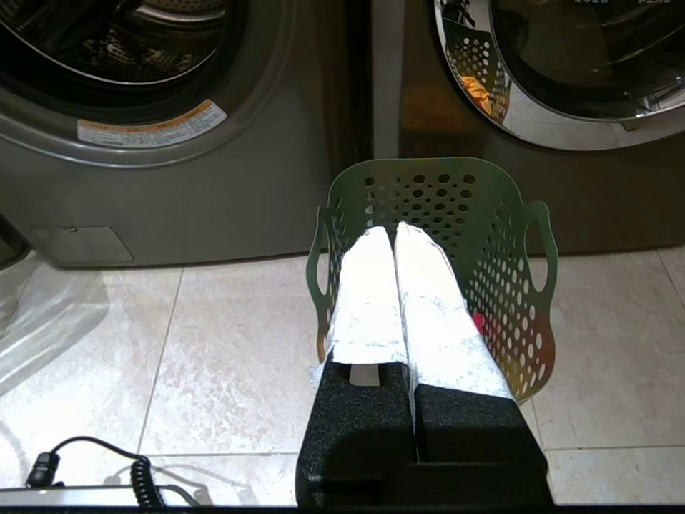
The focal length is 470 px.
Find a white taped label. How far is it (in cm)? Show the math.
Position in the image: (166, 133)
Edge pixels: (80, 139), (226, 116)
Size in the image = sqrt((226 - 80)^2 + (139 - 116)^2) = 148 px
Actual size: about 25.0 cm
Distance from the camera = focal length * actual size / size in the image = 470 * 25.0 / 148 = 79.4 cm
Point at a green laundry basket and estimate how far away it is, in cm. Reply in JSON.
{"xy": [452, 195], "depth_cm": 78.5}
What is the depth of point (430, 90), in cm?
69.2
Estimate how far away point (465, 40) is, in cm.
61.6
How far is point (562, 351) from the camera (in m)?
0.860
